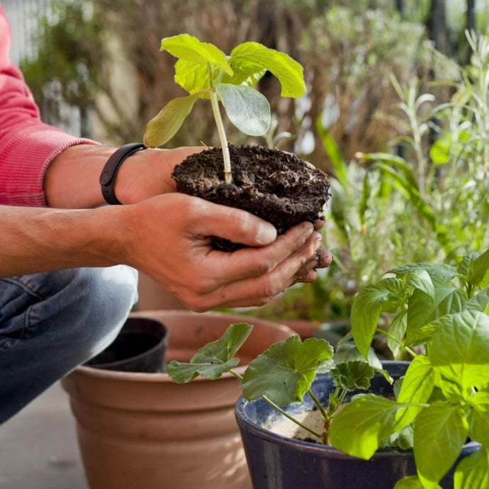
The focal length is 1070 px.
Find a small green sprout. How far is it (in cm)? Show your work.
Position in the image: (223, 88)
Endpoints: (148, 123), (301, 66)
Span in the image = sqrt((301 - 148)**2 + (123 - 66)**2) = 163 px
True span ~ 14.0 cm
Depth = focal length * true span / span in the image = 1070 * 14.0 / 163 = 91.9 cm
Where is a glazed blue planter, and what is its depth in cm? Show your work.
Position in the image: (316, 457)
Endpoints: (244, 444), (473, 451)
Span in the image = sqrt((473 - 244)**2 + (451 - 444)**2) = 229 px
True span ~ 18.1 cm
Depth = focal length * true span / span in the image = 1070 * 18.1 / 229 = 84.6 cm
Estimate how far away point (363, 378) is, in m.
0.88
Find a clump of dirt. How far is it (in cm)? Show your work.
Position in the image: (256, 186)
Endpoints: (173, 171), (328, 197)
Span in the image = sqrt((328 - 173)**2 + (197 - 171)**2) = 157 px
True span ~ 13.5 cm
Depth = focal length * true span / span in the image = 1070 * 13.5 / 157 = 92.0 cm
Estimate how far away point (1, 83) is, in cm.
126.0
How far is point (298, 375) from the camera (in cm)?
88.1
